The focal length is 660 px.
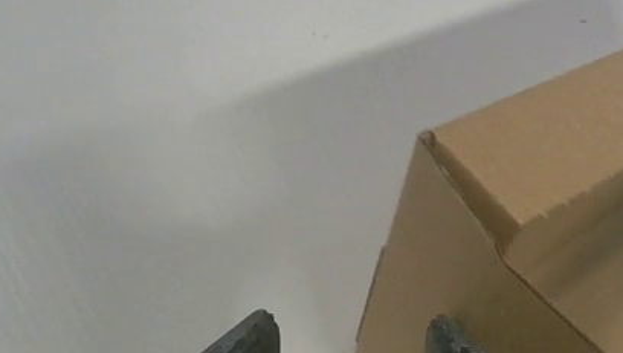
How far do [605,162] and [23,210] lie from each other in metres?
0.167

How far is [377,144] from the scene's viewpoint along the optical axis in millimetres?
278

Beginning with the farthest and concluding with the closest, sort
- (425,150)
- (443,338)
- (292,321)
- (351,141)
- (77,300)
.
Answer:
(351,141), (292,321), (77,300), (425,150), (443,338)

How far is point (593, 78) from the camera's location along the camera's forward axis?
0.159m

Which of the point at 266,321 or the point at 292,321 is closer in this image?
the point at 266,321

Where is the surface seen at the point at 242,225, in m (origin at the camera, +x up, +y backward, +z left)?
(-0.018, -0.239, 0.024)

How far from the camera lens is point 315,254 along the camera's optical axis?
247 millimetres

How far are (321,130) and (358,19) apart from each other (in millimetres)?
60

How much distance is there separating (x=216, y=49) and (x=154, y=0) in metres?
0.027

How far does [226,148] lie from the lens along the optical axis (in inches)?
9.70

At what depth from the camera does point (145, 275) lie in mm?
218

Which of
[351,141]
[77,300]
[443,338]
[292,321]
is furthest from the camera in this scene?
[351,141]

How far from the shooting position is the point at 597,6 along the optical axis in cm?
38.5

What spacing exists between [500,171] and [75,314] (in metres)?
0.137

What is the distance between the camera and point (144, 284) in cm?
21.7

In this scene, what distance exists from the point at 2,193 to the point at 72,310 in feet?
0.135

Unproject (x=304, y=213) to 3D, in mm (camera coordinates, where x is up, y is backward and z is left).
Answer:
(-14, -252, 2)

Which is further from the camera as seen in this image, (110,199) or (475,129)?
(110,199)

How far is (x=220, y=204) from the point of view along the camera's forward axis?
0.782ft

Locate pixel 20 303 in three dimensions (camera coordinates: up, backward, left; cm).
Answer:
(-3.8, -19.9, 8.5)

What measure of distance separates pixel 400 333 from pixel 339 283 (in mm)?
74

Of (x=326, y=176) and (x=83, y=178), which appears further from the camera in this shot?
(x=326, y=176)

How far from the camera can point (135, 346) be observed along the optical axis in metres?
0.209
